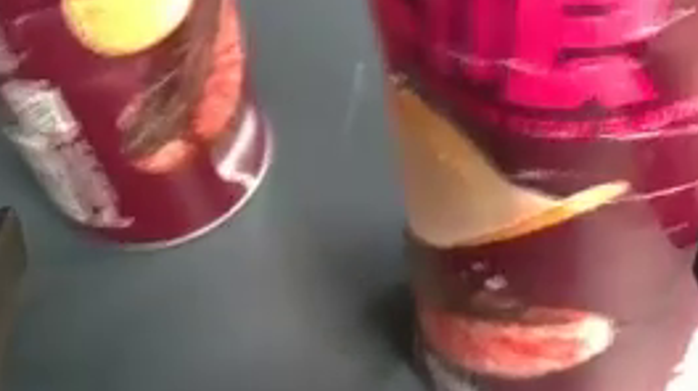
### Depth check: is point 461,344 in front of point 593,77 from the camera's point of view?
No.

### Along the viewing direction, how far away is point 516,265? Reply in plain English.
Around 5.3 in.

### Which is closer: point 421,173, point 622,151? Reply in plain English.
Point 622,151 is closest.

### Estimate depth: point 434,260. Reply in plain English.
Close to 5.9 in.

